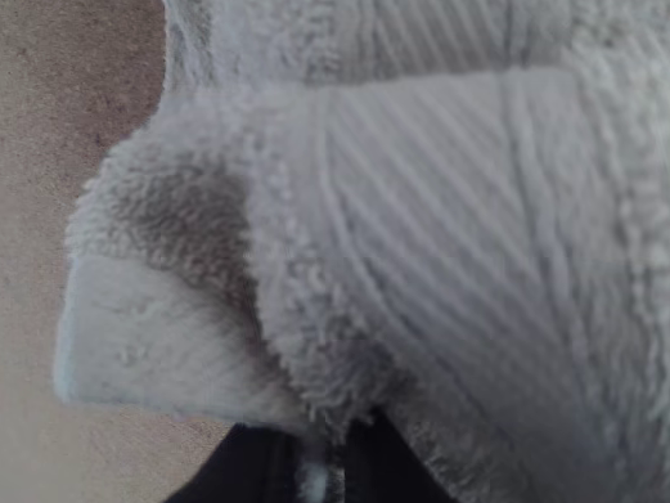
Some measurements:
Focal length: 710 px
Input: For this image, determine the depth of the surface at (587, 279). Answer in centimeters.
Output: 6.7 cm
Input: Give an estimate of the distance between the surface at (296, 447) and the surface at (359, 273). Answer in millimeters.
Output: 27 mm
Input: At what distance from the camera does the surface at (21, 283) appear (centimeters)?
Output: 21.1 cm
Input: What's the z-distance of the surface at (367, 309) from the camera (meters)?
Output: 0.083 m
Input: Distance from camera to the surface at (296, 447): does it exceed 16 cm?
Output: No
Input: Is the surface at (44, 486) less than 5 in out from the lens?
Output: No
